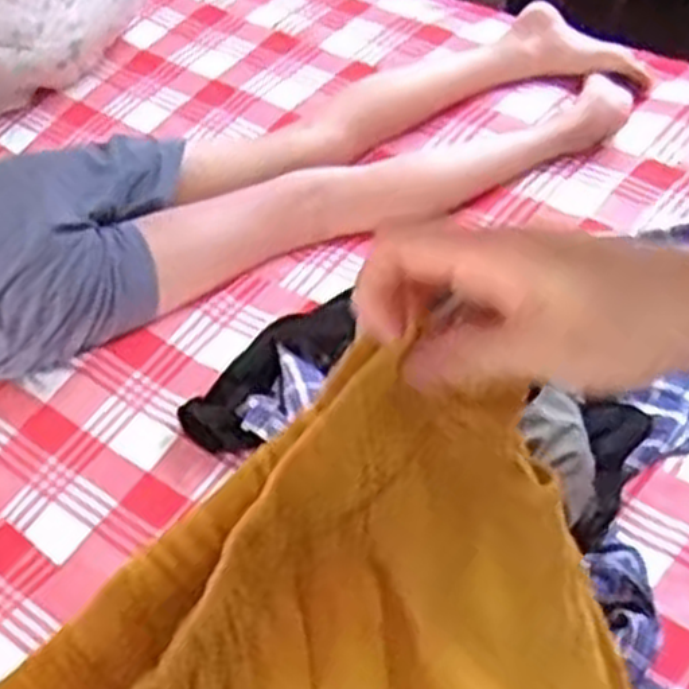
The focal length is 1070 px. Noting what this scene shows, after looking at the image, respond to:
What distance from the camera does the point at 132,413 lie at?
4.063 ft

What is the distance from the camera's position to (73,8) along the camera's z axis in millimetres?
1542

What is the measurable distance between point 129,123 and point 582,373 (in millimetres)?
1301

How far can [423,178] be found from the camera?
4.495 feet

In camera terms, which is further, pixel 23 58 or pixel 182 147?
pixel 23 58

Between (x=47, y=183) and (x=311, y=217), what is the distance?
0.324 metres

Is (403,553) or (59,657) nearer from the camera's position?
(59,657)

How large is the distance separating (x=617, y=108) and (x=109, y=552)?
845 millimetres

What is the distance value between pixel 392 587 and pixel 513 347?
0.345 feet

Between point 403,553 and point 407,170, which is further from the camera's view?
point 407,170

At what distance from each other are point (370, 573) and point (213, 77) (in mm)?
1328

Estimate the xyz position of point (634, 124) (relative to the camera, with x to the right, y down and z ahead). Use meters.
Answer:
(0.384, -0.292, 1.418)

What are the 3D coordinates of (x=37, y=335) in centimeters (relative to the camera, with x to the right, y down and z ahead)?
(-36.2, -1.0, 125.9)

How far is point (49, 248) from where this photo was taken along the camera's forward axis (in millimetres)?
1248

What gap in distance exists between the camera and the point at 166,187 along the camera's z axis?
1346 millimetres

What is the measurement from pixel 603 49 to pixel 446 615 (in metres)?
1.244

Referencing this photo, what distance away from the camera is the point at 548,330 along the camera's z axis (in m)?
0.370

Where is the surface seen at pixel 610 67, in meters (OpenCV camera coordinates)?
(0.378, -0.393, 1.516)

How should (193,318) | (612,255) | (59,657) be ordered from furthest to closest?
(193,318) → (612,255) → (59,657)

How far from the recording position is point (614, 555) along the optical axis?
0.997 m

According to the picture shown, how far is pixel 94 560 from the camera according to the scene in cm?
112.9

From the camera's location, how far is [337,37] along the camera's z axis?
1.621 meters

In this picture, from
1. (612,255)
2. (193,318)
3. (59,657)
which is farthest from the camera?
(193,318)
